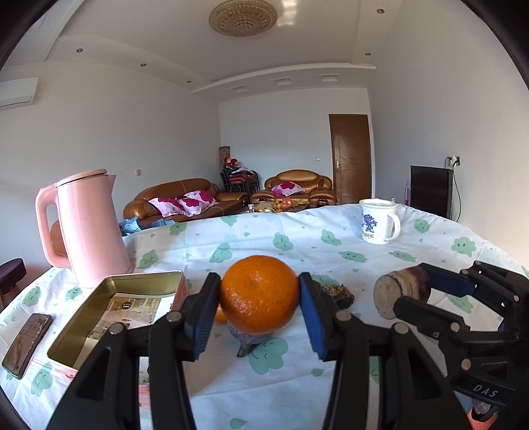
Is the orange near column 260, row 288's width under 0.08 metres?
Yes

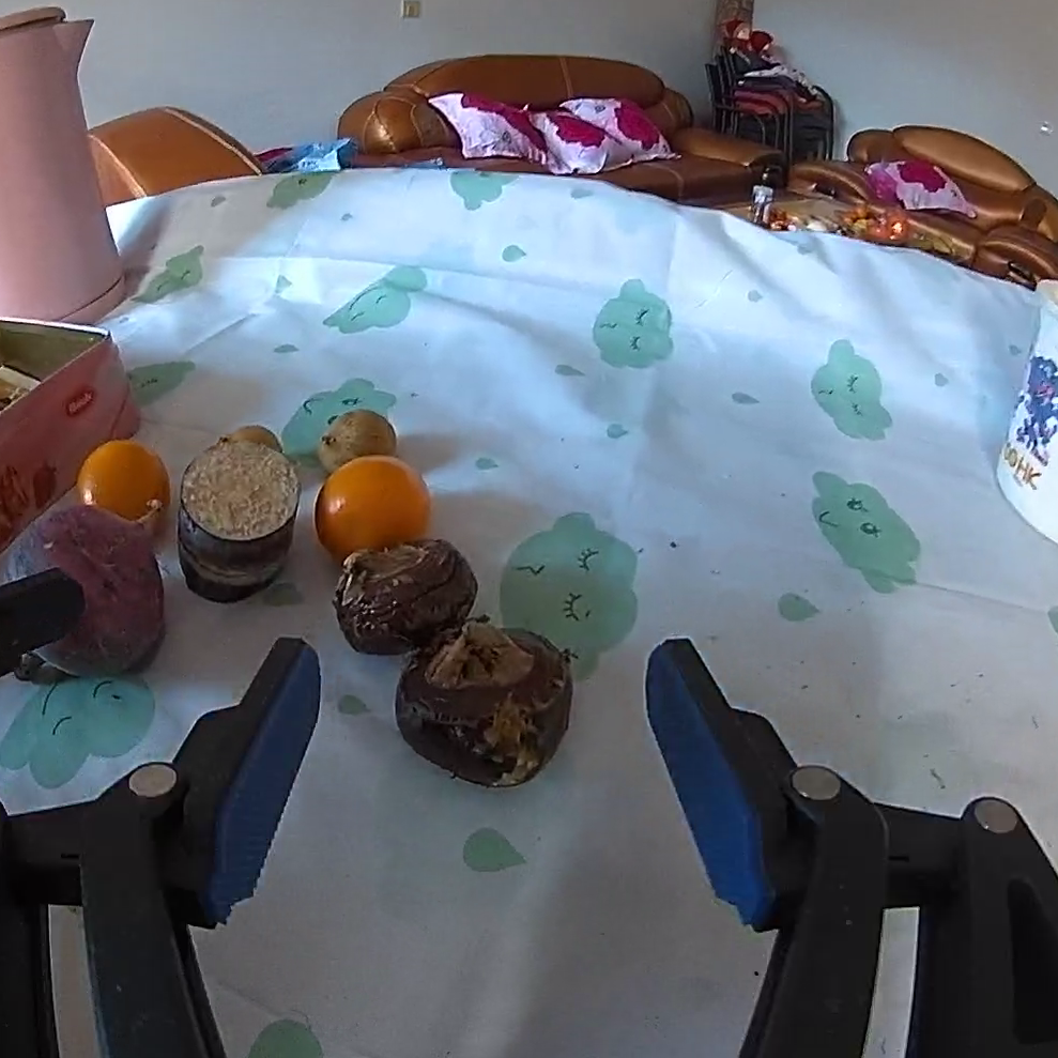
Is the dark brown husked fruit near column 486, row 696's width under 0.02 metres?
No

